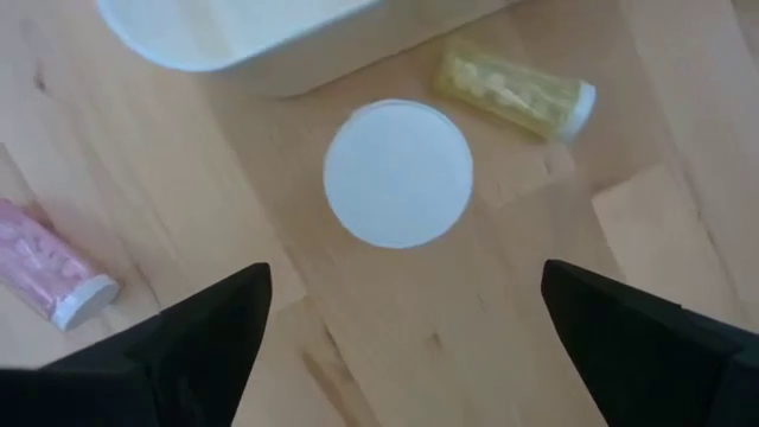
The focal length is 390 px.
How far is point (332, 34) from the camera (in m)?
0.105
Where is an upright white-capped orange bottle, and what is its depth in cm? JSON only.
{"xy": [399, 174], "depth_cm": 11.5}
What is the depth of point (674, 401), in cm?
6.7
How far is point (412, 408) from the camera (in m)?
0.194
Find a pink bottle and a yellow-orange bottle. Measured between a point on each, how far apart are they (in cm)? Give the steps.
Pink bottle: at (49, 267), depth ≈ 16.6 cm
Yellow-orange bottle: at (511, 88), depth ≈ 16.5 cm
Offset in the image plane ≈ 21.6 cm
Depth offset = 16.6 - 16.5 = 0.1 cm
Straight-line distance = sqrt(offset in the image plane^2 + depth offset^2) = sqrt(21.6^2 + 0.1^2) = 21.6 cm
